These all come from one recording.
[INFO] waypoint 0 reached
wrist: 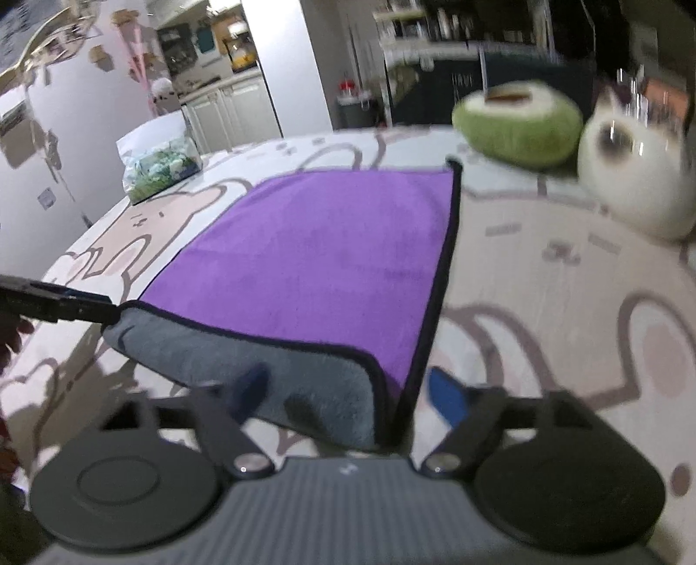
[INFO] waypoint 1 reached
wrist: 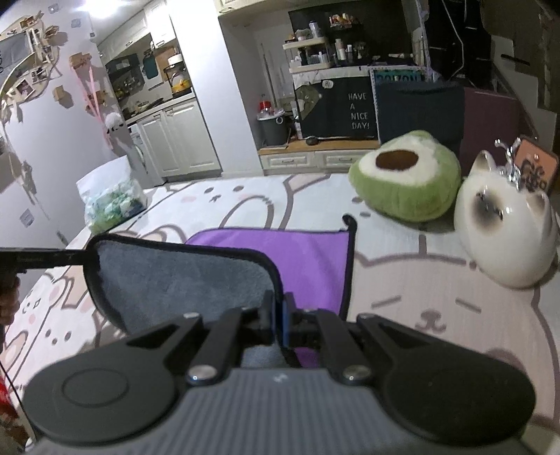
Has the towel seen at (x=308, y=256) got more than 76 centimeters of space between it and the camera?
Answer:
No.
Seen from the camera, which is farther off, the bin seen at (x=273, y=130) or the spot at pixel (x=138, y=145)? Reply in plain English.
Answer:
It would be the spot at pixel (x=138, y=145).
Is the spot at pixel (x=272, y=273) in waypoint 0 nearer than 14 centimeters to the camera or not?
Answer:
No.
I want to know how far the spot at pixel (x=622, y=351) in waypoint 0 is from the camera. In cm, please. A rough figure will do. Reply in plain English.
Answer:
15 centimeters, roughly.
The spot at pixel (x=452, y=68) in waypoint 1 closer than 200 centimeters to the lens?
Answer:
Yes.
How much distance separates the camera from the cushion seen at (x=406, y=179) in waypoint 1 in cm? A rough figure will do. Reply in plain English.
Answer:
Estimated at 31 centimeters.
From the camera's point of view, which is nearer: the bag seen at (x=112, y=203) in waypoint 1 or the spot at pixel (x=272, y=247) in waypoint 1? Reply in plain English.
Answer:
Closer: the spot at pixel (x=272, y=247) in waypoint 1
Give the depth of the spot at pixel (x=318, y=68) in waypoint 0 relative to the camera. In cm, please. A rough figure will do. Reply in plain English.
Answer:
It's roughly 172 centimeters from the lens.
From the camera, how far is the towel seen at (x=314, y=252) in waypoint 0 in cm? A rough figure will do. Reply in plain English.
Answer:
About 29 centimeters from the camera.
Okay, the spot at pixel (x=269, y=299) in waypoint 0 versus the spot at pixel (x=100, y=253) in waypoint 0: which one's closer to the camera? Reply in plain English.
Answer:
Pretty sure it's the spot at pixel (x=269, y=299) in waypoint 0.
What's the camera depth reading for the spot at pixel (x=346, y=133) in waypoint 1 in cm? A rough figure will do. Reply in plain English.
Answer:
About 189 centimeters from the camera.
